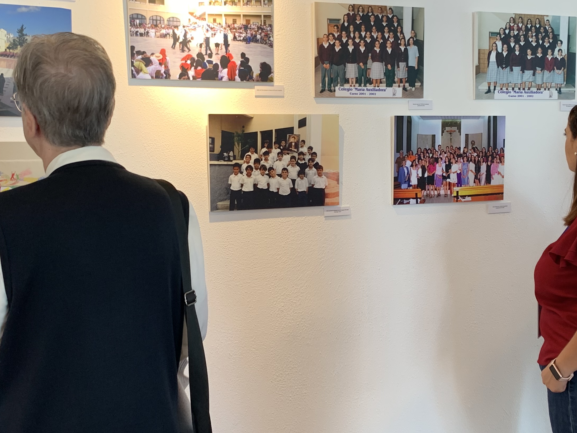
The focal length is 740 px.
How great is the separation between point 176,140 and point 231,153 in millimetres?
190

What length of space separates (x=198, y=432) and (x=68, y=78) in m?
0.77

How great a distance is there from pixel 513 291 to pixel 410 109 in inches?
35.0

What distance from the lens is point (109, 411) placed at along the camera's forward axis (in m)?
1.40

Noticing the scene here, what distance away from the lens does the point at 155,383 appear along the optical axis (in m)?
1.46

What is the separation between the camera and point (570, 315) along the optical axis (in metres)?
2.25

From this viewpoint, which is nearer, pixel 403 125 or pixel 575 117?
pixel 575 117

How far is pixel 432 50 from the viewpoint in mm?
2857

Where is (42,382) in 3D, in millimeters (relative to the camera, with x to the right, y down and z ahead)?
(-444, 300, 1352)

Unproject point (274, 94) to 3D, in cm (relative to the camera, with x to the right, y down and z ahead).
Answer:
(-5, -43, 259)

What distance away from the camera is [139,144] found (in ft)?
7.89

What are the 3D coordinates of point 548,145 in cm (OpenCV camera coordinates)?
(109, -30, 310)

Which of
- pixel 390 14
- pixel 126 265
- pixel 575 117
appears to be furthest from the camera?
pixel 390 14

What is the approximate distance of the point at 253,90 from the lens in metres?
2.57

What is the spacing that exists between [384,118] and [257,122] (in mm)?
516

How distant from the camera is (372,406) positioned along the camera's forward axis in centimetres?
281

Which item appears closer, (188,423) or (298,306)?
(188,423)

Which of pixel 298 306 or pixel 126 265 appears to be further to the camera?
pixel 298 306

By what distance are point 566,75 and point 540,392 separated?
1.33 meters

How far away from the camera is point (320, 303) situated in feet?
8.90

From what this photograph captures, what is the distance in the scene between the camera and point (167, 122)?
8.01 ft

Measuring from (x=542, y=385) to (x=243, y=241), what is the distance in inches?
57.7

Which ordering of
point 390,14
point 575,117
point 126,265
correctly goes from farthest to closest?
point 390,14, point 575,117, point 126,265
